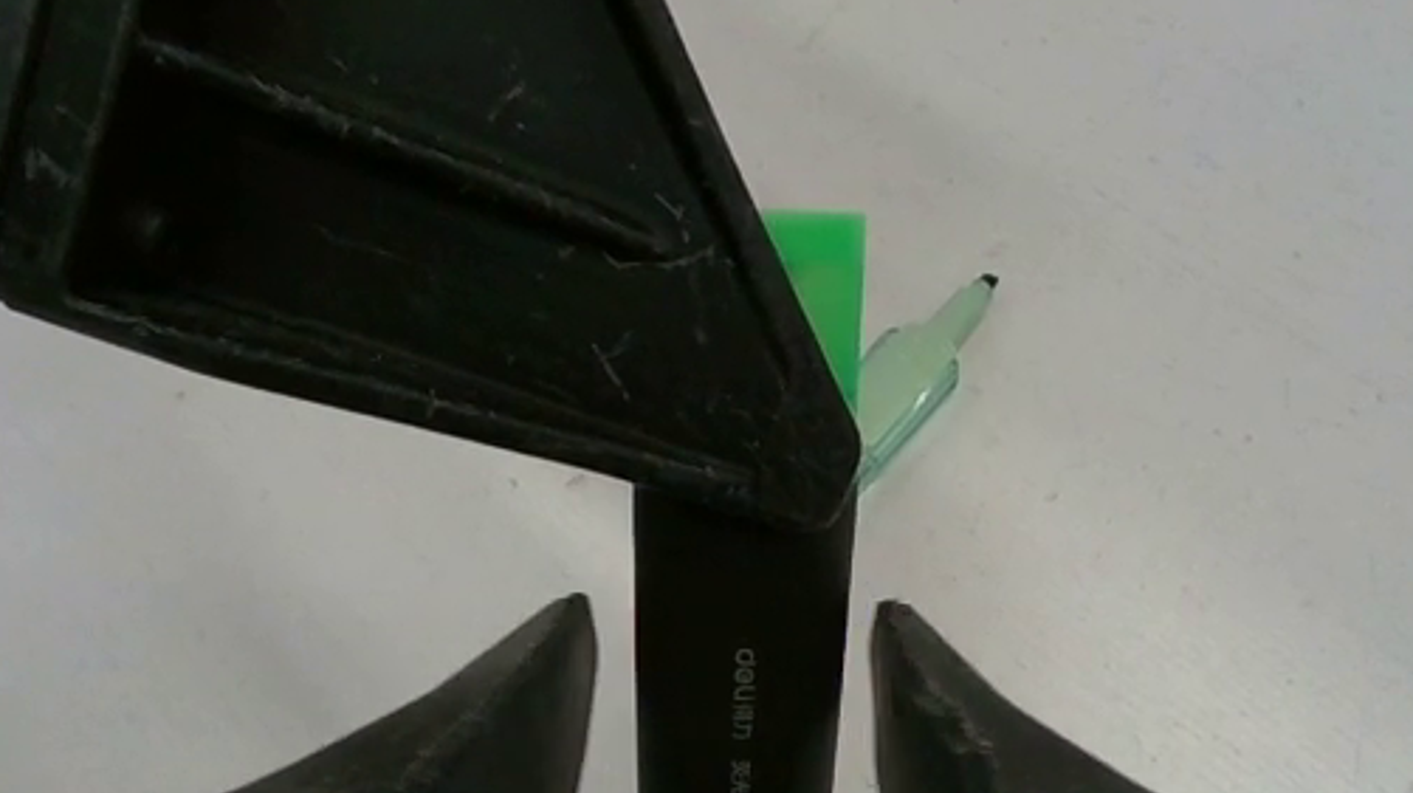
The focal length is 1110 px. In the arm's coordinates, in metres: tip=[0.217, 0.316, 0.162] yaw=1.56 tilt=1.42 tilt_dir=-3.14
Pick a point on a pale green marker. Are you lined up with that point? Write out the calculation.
Pale green marker: at (909, 365)
Going straight down, the gripper lands at: (729, 630)
Error right in the picture ≈ 0.031 m
Error up in the picture ≈ 0.138 m
Picture right, in the arm's axes = (cos(yaw), sin(yaw)) = (cos(1.56), sin(1.56)) = (0.011, 1.000)
Picture up, in the arm's axes = (-sin(yaw), cos(yaw)) = (-1.000, 0.011)
Move = error right × picture right + error up × picture up = 0.031 × (0.011, 1.000) + 0.138 × (-1.000, 0.011) = (-0.138, 0.033) m
Goal = tip + move = (0.217, 0.316) + (-0.138, 0.033) = (0.079, 0.349) m
Length of the move = √((-0.138)² + 0.033²) = 0.142 m
Lined up (within 0.02 m)? 0.142 ≥ 0.02, so no
